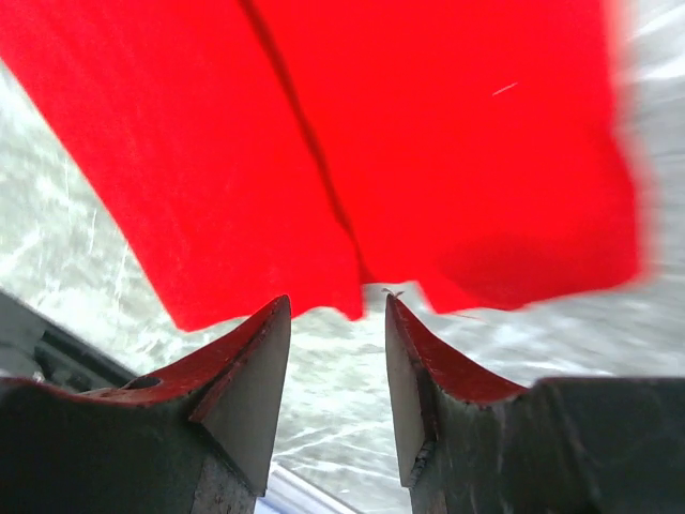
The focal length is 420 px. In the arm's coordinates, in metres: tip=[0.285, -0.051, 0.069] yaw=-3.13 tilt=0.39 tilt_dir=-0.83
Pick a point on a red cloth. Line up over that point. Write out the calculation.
Red cloth: at (303, 149)
Spot straight below the gripper: (374, 227)
Offset right in the image ≈ -0.032 m
Offset up in the image ≈ 0.035 m
Image right, in the arm's axes = (cos(yaw), sin(yaw)) = (cos(-3.13), sin(-3.13)) = (-1.000, -0.012)
Image up, in the arm's axes = (-sin(yaw), cos(yaw)) = (0.012, -1.000)
Move = offset right × image right + offset up × image up = -0.032 × (-1.000, -0.012) + 0.035 × (0.012, -1.000) = (0.032, -0.035) m
Goal = tip + move = (0.285, -0.051) + (0.032, -0.035) = (0.317, -0.086) m
Length of the move = √(0.032² + (-0.035)²) = 0.047 m
Lined up already (within 0.02 m)? 0.047 ≥ 0.02, so no
